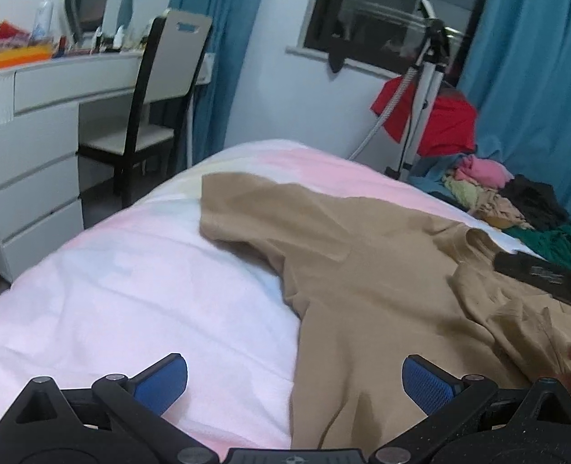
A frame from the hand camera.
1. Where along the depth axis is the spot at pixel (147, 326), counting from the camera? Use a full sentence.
The range from the camera to the spot at pixel (147, 326) is 0.217 metres.
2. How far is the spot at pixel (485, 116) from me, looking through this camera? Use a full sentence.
The camera sees the spot at pixel (485, 116) at a depth of 1.240 metres.
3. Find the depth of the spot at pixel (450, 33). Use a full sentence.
The distance from the camera to the spot at pixel (450, 33) comes out to 1.301 metres.
